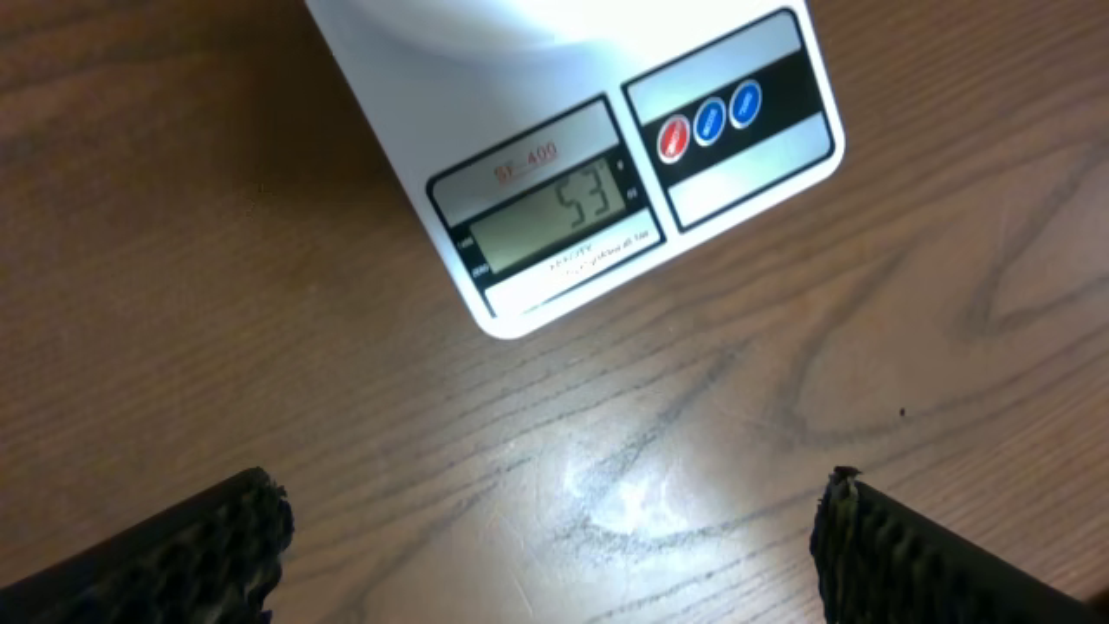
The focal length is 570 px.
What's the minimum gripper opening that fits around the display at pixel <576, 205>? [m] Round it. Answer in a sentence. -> Side to side, the width of the display at pixel <576, 205> is about 0.02 metres.
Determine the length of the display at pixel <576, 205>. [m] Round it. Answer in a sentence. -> The length of the display at pixel <576, 205> is about 0.05 metres.
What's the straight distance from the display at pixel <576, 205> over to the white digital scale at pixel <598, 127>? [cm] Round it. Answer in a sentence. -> The distance separating the display at pixel <576, 205> and the white digital scale at pixel <598, 127> is roughly 3 centimetres.
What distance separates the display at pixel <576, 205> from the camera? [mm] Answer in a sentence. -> From the lens, the display at pixel <576, 205> is about 192 millimetres away.
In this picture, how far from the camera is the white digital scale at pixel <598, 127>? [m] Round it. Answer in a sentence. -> The camera is separated from the white digital scale at pixel <598, 127> by 0.19 metres.
